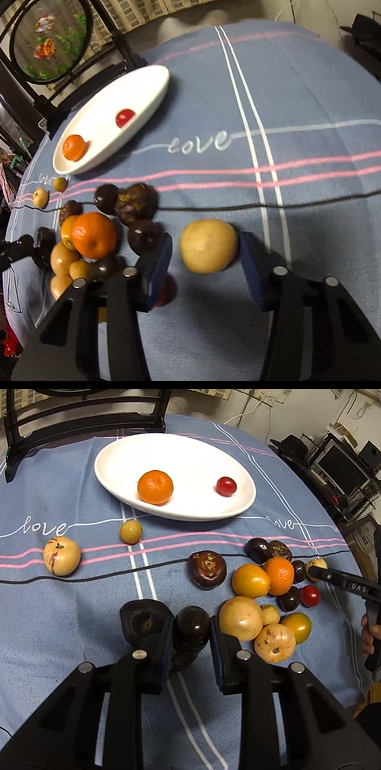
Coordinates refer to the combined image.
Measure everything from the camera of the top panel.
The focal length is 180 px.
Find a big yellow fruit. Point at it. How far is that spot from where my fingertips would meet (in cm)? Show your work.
Where the fingertips would meet: pixel (207, 241), depth ~ 12.9 cm
Big yellow fruit: pixel (208, 246), depth ~ 10.3 cm
Forward = object depth - fingertip depth = 10.3 - 12.9 = -2.6 cm
Right of the fingertips ~ 0.0 cm
Down from the fingertips ~ -0.4 cm
Total distance = sqrt(forward**2 + right**2 + down**2) = sqrt((-2.6)**2 + 0.0**2 + (-0.4)**2) = 2.6 cm
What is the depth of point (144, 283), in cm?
7.2
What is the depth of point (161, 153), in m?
0.19
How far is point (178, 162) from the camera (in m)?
0.17
